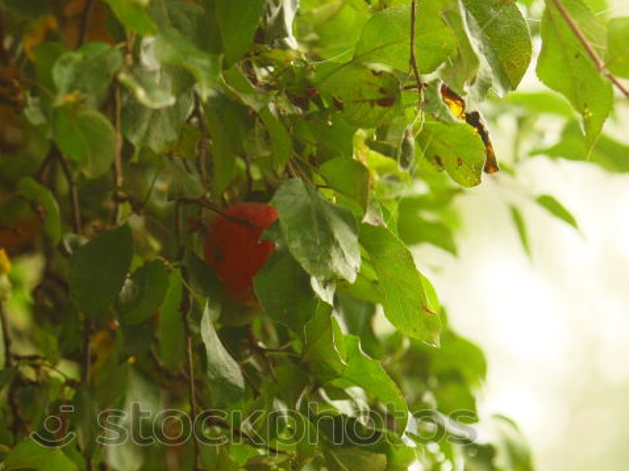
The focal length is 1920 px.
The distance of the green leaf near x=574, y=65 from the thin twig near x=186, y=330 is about 24.9 cm.
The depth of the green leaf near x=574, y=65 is 100.4 cm.
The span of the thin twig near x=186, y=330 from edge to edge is 0.3 cm.
